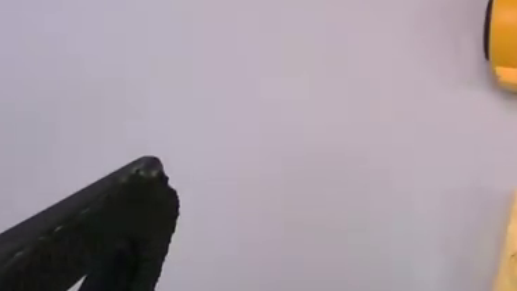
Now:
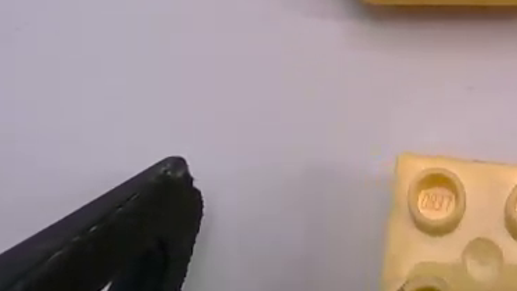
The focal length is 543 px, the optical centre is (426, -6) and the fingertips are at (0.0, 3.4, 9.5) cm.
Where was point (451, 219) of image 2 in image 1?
out of view
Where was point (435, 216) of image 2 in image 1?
out of view
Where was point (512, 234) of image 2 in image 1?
out of view
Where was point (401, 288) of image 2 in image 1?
[513, 254]
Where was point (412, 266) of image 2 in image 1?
out of view
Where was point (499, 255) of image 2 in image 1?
out of view
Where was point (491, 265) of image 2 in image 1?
out of view
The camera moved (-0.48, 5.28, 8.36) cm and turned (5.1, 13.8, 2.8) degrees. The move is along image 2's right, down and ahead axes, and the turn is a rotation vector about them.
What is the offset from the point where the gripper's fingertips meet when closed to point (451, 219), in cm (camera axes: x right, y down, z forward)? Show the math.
Same point in image 1: out of view, so can't triangulate
Depth ≈ 8.7 cm
Right of the camera = (x - centre x) * depth / focal length = (451 - 426) * 8.7 / 543 = 0.4 cm
Down from the camera = (y - centre y) * depth / focal length = (219 - (-6)) * 8.7 / 543 = 3.6 cm
Offset = (right, down, depth) - fingertips = (0.4, 3.6, 8.7) - (0.0, 3.4, 9.5) = (0.4, 0.2, -0.8) cm
Is that point where the fingertips would close? yes
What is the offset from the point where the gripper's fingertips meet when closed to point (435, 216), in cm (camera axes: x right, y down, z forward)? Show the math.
Same point in image 1: out of view, so can't triangulate
Depth ≈ 8.9 cm
Right of the camera = (x - centre x) * depth / focal length = (435 - 426) * 8.9 / 543 = 0.1 cm
Down from the camera = (y - centre y) * depth / focal length = (216 - (-6)) * 8.9 / 543 = 3.6 cm
Offset = (right, down, depth) - fingertips = (0.1, 3.6, 8.9) - (0.0, 3.4, 9.5) = (0.1, 0.2, -0.6) cm
Is that point where the fingertips would close? yes
